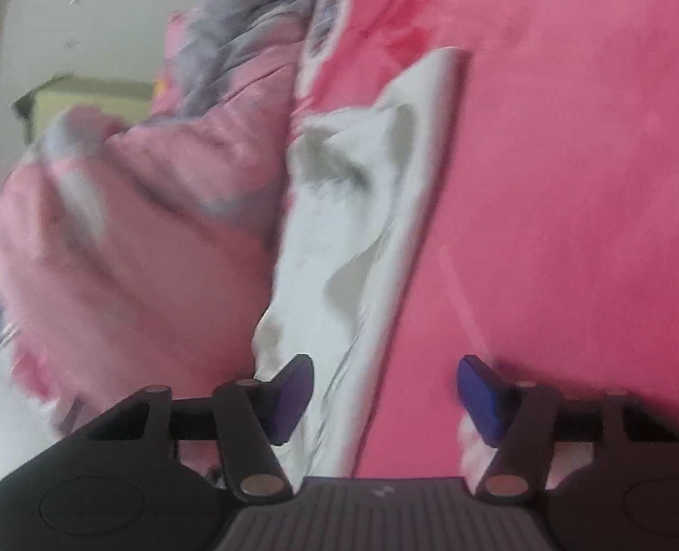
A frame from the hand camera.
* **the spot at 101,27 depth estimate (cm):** 189
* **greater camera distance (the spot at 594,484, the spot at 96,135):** spot at 96,135
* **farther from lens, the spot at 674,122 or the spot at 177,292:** spot at 177,292
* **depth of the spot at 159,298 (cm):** 51
